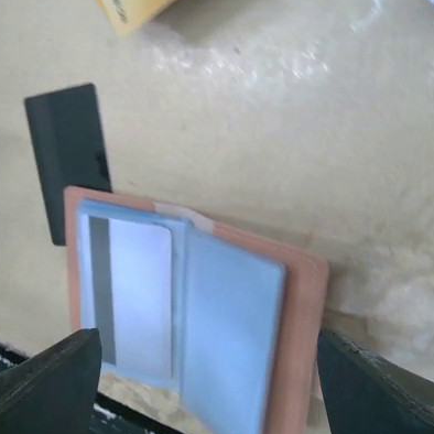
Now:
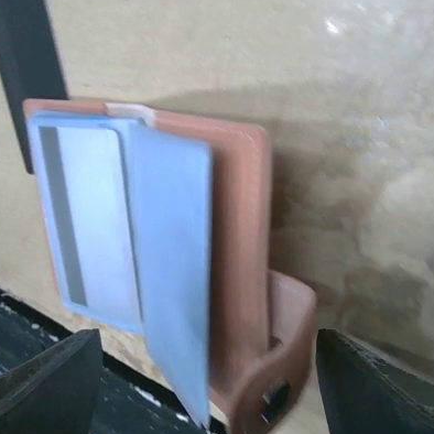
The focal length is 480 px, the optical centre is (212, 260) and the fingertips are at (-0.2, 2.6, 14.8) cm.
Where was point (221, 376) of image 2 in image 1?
out of view
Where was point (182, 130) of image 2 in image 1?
[246, 245]
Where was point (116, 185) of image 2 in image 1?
[164, 272]
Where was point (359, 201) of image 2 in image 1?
[368, 298]
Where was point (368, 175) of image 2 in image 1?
[376, 282]
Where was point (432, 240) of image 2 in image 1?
[420, 328]
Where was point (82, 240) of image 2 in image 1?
[119, 313]
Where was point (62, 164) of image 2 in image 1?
[109, 250]
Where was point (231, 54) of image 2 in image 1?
[275, 186]
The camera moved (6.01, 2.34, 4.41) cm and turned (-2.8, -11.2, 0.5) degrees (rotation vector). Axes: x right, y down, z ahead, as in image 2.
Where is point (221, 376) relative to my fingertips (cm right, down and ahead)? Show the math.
Match in image 1: out of view, so can't triangulate
Estimated depth ~ 14.8 cm
Right of the camera = (x - centre x) * depth / focal length = (221 - 212) * 14.8 / 480 = 0.3 cm
Down from the camera = (y - centre y) * depth / focal length = (376 - 260) * 14.8 / 480 = 3.6 cm
From the fingertips = (right, down, depth) - fingertips = (0.3, 3.6, 14.8) - (-0.2, 2.6, 14.8) = (0.5, 1.0, 0.0) cm
If I closed now, would that point be between the fingertips? yes
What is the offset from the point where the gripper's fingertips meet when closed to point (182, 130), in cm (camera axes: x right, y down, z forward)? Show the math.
Match in image 1: (246, 245)
Lens distortion: small
With the camera's turn undone = (246, 245) rotated by (2.8, 11.2, -0.5) degrees = (343, 220)
Parallax in x = 343 - 182 = 161 px
Pixels from centre = 343 - 212 = 131 px
Depth = (focal length * move right - pixels from centre * move ahead) / parallax = (480 * 6.01 - 131 * 4.41) / 161 = (2884.8 - 577.71) / 161 = 2307.09 / 161 = 14.3 cm
Right of the camera = (x - centre x) * depth / focal length = (182 - 212) * 14.3 / 480 = -0.9 cm
Down from the camera = (y - centre y) * depth / focal length = (130 - 260) * 14.3 / 480 = -3.9 cm
From the fingertips = (right, down, depth) - fingertips = (-0.9, -3.9, 14.3) - (-0.2, 2.6, 14.8) = (-0.7, -6.5, -0.5) cm
If I closed now, would that point be between the fingertips? no
